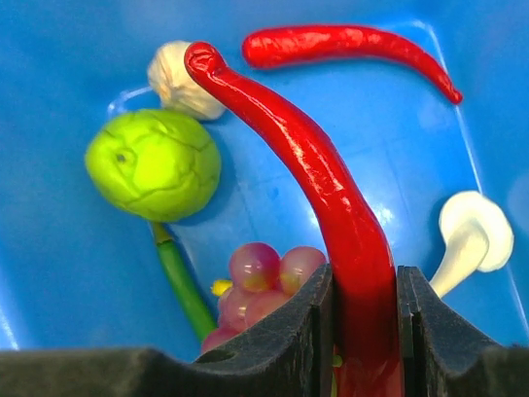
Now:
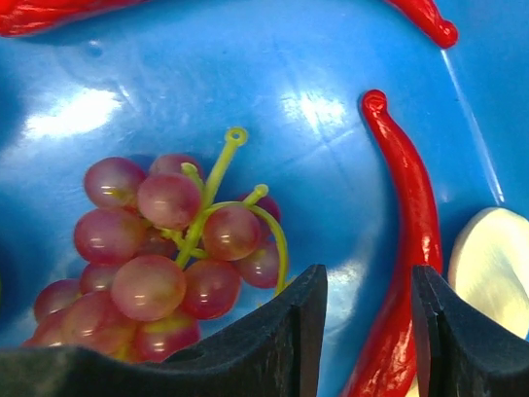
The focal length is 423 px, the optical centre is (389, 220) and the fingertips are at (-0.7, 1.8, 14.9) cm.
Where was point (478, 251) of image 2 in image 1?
[460, 219]
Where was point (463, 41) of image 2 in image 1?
[465, 100]
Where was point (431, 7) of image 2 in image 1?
[448, 82]
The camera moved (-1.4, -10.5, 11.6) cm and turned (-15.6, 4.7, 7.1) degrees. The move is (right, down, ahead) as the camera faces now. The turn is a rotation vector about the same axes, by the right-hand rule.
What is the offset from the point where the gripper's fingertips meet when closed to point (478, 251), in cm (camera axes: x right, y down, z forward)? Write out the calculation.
In image 1: (460, 219)
Lens distortion: small
With the camera's turn undone = (460, 219) rotated by (15.6, -4.7, -7.1) degrees = (419, 95)
Disparity in y = 95 - 251 = -156 px
Pixels from centre = 95 - 220 = -125 px
Depth = (focal length · move down - pixels from centre · move ahead) / disparity = (423 · (-10.5) - (-125) · 11.6) / (-156) = (-4441.5 - (-1450)) / (-156) = -2991.5 / (-156) = 19.2 cm
Right of the camera = (x - centre x) · depth / focal length = (478 - 389) · 19.2 / 423 = 4.0 cm
Down from the camera = (y - centre y) · depth / focal length = (251 - 220) · 19.2 / 423 = 1.4 cm
Offset = (right, down, depth) - fingertips = (4.0, 1.4, 19.2) - (-0.7, 1.8, 14.9) = (4.7, -0.4, 4.3) cm
Would the fingertips close on that exact spot? no
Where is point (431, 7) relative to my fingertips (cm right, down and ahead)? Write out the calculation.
In image 1: (448, 82)
Lens distortion: small
With the camera's turn undone = (448, 82) rotated by (15.6, -4.7, -7.1) degrees = (391, -65)
Disparity in y = -65 - 7 = -72 px
Pixels from centre = -65 - 220 = -285 px
Depth = (focal length · move down - pixels from centre · move ahead) / disparity = (423 · (-10.5) - (-285) · 11.6) / (-72) = (-4441.5 - (-3306)) / (-72) = -1135.5 / (-72) = 15.8 cm
Right of the camera = (x - centre x) · depth / focal length = (431 - 389) · 15.8 / 423 = 1.6 cm
Down from the camera = (y - centre y) · depth / focal length = (7 - 220) · 15.8 / 423 = -8.0 cm
Offset = (right, down, depth) - fingertips = (1.6, -8.0, 15.8) - (-0.7, 1.8, 14.9) = (2.3, -9.8, 0.9) cm
Would the fingertips close on that exact spot? no
